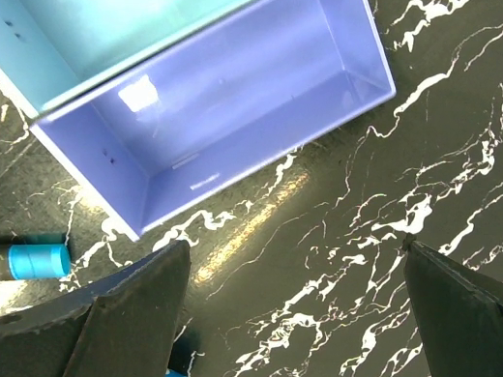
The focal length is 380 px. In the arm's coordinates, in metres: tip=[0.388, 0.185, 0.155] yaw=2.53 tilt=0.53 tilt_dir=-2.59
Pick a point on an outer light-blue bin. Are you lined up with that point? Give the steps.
Outer light-blue bin: at (291, 66)
Where the gripper would land: (252, 154)
Offset right in the image ≈ 0.029 m
Offset up in the image ≈ 0.061 m
Image right, in the arm's axes = (cos(yaw), sin(yaw)) = (cos(2.53), sin(2.53)) = (-0.819, 0.574)
Image up, in the arm's axes = (-sin(yaw), cos(yaw)) = (-0.574, -0.819)
Move = offset right × image right + offset up × image up = 0.029 × (-0.819, 0.574) + 0.061 × (-0.574, -0.819) = (-0.059, -0.033) m
Goal = tip + move = (0.388, 0.185) + (-0.059, -0.033) = (0.329, 0.152) m
Length of the move = √((-0.059)² + (-0.033)²) = 0.068 m
Lined up (within 0.02 m)? 0.068 ≥ 0.02, so no
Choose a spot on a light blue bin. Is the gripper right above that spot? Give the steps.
Light blue bin: at (68, 26)
Where the gripper would land: (252, 154)
Offset right in the image ≈ -0.105 m
Offset up in the image ≈ 0.087 m
Image right, in the arm's axes = (cos(yaw), sin(yaw)) = (cos(2.53), sin(2.53)) = (-0.819, 0.574)
Image up, in the arm's axes = (-sin(yaw), cos(yaw)) = (-0.574, -0.819)
Move = offset right × image right + offset up × image up = -0.105 × (-0.819, 0.574) + 0.087 × (-0.574, -0.819) = (0.036, -0.132) m
Goal = tip + move = (0.388, 0.185) + (0.036, -0.132) = (0.424, 0.053) m
Length of the move = √(0.036² + (-0.132)²) = 0.137 m
Lined up (within 0.02 m)? 0.137 ≥ 0.02, so no
